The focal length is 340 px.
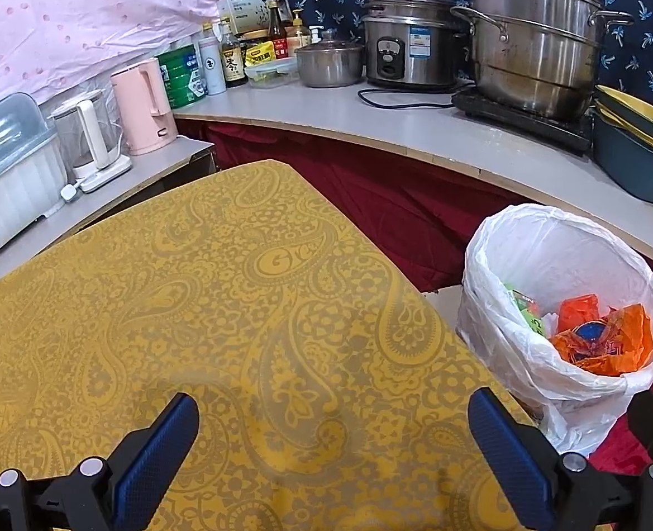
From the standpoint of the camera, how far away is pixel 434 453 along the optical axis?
0.194 meters

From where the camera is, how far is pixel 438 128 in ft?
1.775

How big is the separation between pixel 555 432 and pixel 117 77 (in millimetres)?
1043

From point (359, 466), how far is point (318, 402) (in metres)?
0.056

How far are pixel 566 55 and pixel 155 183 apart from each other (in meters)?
0.843

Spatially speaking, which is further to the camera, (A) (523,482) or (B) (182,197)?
(B) (182,197)

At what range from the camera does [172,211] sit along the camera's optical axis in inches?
17.99

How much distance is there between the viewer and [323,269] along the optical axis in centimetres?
33.8

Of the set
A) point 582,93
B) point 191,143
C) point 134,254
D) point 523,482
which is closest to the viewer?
point 523,482

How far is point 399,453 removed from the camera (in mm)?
197

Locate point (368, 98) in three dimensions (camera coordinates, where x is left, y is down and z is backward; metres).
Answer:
(-0.092, -0.377, -0.706)

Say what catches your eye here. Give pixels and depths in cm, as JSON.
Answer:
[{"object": "yellow paisley tablecloth", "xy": [218, 322], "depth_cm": 29.5}, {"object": "white-lined trash bin", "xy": [497, 288], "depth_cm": 25.5}]

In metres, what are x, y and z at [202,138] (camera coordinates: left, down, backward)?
(0.333, -0.348, -0.845)

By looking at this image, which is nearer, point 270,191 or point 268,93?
point 270,191

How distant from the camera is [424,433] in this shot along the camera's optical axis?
0.673 ft

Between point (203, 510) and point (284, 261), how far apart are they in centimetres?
24.4

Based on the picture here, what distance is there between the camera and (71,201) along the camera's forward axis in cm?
63.1

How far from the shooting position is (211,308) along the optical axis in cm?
30.7
